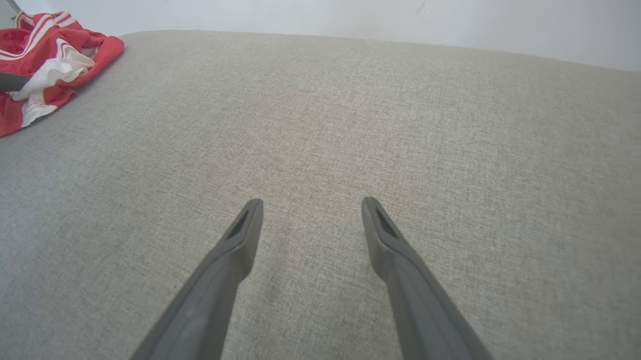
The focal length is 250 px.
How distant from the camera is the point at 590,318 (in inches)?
4.09

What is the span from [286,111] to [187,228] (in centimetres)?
11.9

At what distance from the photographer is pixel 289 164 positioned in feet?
0.56

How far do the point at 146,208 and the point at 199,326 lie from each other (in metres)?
0.14

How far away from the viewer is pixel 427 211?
141mm

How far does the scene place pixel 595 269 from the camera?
0.11m

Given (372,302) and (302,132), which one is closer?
(372,302)

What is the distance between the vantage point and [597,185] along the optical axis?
0.460 ft

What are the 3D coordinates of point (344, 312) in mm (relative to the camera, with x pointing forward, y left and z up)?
(118, -11, -55)

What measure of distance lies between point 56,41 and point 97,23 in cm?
67.9

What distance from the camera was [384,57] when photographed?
25.4 centimetres

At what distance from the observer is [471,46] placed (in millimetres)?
411

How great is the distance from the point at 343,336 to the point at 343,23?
53.2cm

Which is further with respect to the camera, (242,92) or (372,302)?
(242,92)

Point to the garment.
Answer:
(50, 55)

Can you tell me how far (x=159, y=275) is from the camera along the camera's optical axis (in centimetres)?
14.0

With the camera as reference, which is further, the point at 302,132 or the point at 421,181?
the point at 302,132

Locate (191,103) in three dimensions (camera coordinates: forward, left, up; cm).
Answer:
(22.6, 12.1, 8.8)
